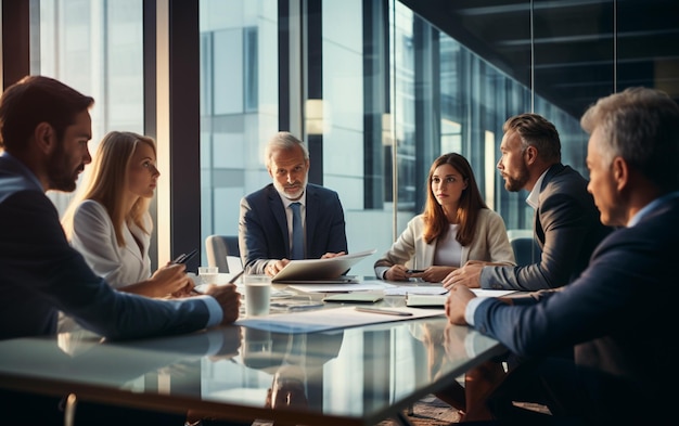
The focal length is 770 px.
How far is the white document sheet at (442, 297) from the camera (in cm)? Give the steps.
Edge pixels: (405, 300), (518, 293)
Physical size ~ 35.3 cm
Size in the image = sqrt((518 - 405)**2 + (300 - 293)**2) = 113 px
Depth = focal length * physical size / size in the image = 770 * 35.3 / 113 = 240.5 cm
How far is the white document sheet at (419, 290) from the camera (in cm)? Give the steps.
Edge pixels: (383, 289), (447, 290)
Physical size ~ 23.0 cm
Size in the image = sqrt((447 - 383)**2 + (290 - 289)**2) = 64 px
Depth = focal length * physical size / size in the image = 770 * 23.0 / 64 = 276.7 cm
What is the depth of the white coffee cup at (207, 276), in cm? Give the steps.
Edge pixels: (198, 274), (218, 274)
Physical size ~ 6.7 cm
Size in the image = 218 - 198 = 20 px
Depth = focal length * physical size / size in the image = 770 * 6.7 / 20 = 257.9 cm
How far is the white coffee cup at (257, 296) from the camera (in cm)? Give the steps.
Edge pixels: (257, 275), (258, 316)
Physical size ~ 11.4 cm
Size in the image = sqrt((258 - 257)**2 + (316 - 275)**2) = 41 px
Depth = focal length * physical size / size in the image = 770 * 11.4 / 41 = 214.1 cm
